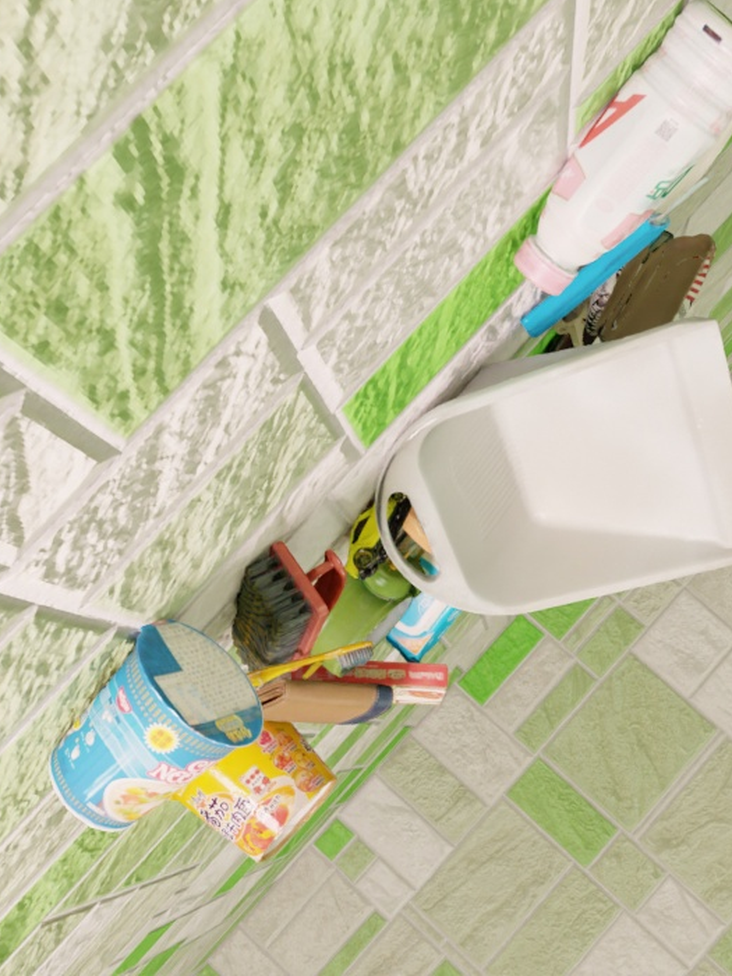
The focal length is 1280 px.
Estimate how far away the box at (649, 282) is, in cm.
105.2
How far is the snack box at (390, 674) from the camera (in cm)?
126.8
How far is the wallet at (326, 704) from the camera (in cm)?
119.2
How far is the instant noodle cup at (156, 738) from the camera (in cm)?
79.9
